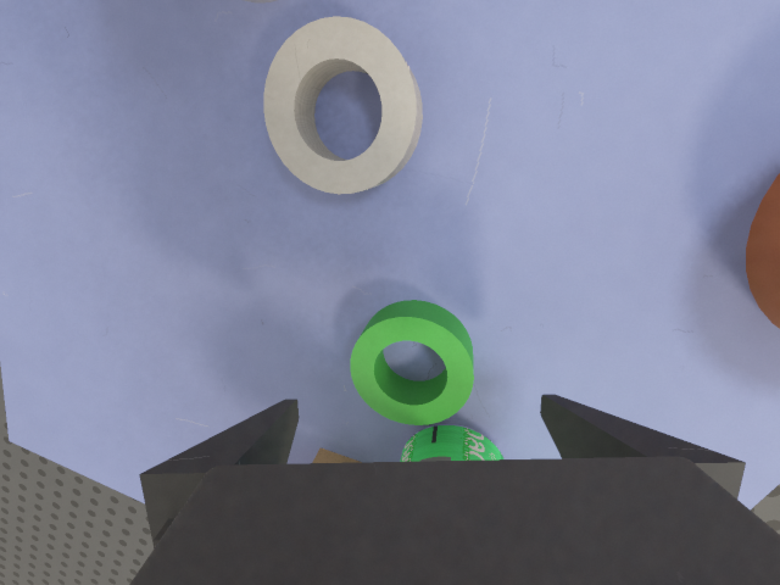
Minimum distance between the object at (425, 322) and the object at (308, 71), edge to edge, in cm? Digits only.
5.1
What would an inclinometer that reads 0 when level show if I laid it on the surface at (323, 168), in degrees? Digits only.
0
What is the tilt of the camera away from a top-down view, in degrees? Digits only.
23
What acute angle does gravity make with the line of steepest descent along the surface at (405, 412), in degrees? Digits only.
90
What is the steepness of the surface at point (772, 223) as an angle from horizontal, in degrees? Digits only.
90
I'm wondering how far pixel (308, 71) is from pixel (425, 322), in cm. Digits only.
10.0
